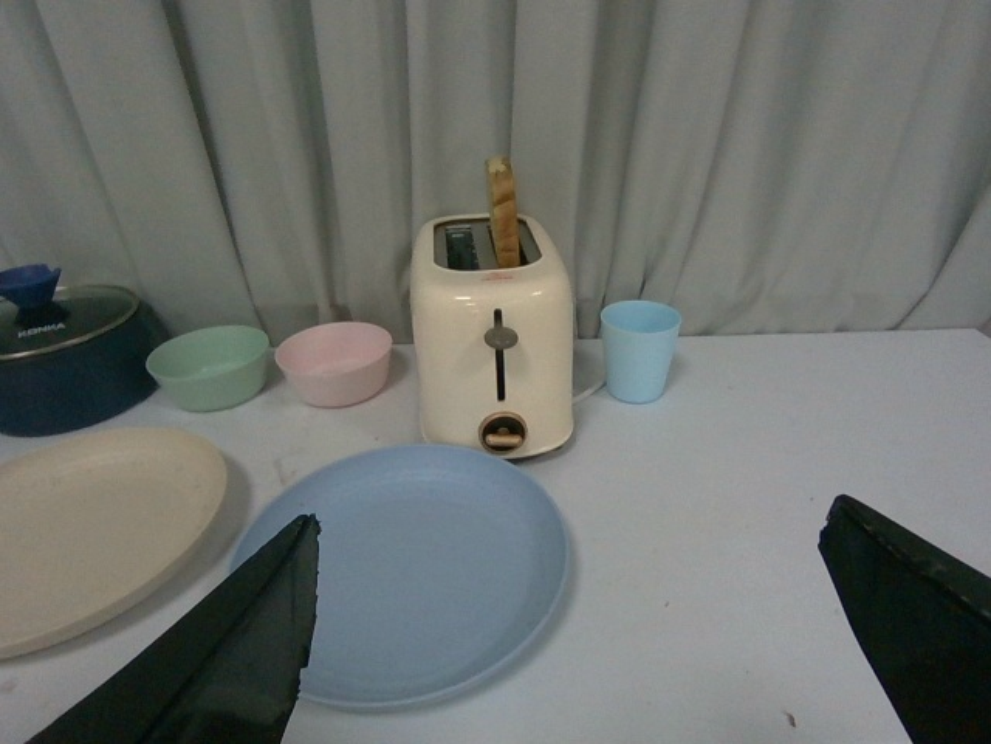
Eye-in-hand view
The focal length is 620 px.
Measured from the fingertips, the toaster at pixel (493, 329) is 36 centimeters away.
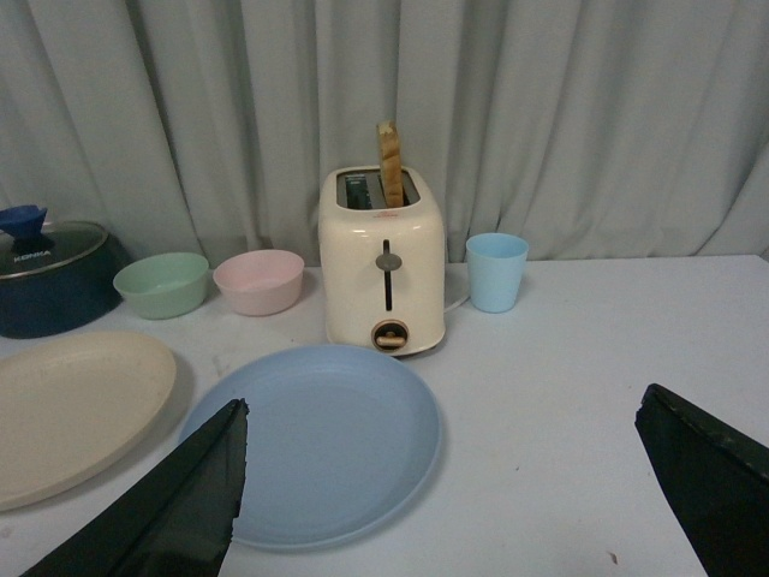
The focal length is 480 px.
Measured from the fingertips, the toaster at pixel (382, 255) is 36 centimeters away.
